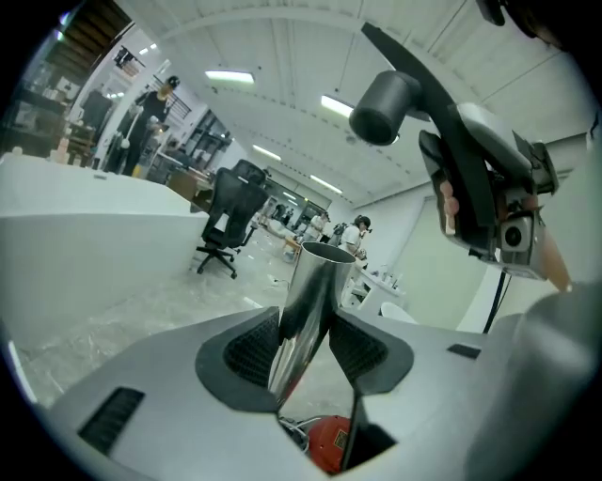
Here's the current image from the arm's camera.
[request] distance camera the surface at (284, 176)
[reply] About 463.8 cm
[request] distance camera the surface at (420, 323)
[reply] About 124.2 cm
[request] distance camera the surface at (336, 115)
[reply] About 199.2 cm
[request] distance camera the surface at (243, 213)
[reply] About 125.5 cm
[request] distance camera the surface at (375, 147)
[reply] About 227.4 cm
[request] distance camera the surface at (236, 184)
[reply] About 111.7 cm
